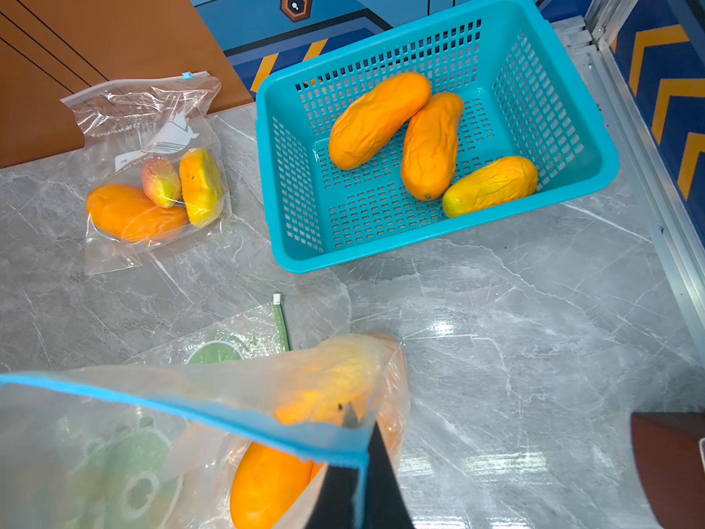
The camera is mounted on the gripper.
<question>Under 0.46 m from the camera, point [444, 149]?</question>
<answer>yes</answer>
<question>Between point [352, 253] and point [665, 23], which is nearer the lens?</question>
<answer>point [352, 253]</answer>
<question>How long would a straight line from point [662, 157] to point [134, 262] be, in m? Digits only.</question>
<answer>0.806</answer>
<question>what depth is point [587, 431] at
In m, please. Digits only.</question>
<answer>0.309</answer>
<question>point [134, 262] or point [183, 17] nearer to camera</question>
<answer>point [183, 17]</answer>
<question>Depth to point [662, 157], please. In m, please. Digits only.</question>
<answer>0.402</answer>
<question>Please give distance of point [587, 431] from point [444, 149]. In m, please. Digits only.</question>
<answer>0.327</answer>
